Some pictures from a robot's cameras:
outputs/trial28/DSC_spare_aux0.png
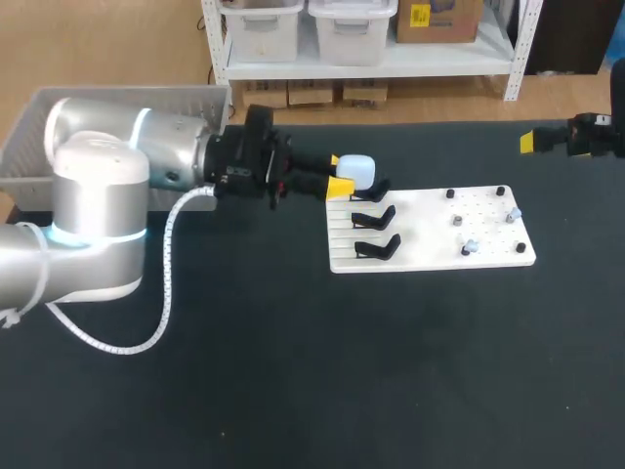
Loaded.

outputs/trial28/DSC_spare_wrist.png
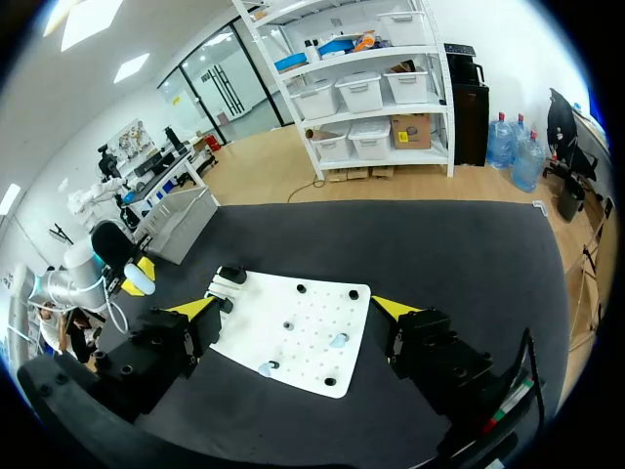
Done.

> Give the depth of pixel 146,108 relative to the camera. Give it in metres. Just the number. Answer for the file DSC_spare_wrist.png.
3.095
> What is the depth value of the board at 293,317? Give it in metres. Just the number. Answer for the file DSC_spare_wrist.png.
0.278
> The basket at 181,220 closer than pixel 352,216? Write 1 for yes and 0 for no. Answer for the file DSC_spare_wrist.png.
0
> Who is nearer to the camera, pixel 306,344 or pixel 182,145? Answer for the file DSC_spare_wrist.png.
pixel 306,344
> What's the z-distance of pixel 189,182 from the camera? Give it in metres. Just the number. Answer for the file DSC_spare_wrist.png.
3.362
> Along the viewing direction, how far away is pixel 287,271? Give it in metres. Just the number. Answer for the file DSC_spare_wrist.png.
0.345
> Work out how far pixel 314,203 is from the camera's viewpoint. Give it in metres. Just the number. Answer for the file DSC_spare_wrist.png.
0.439
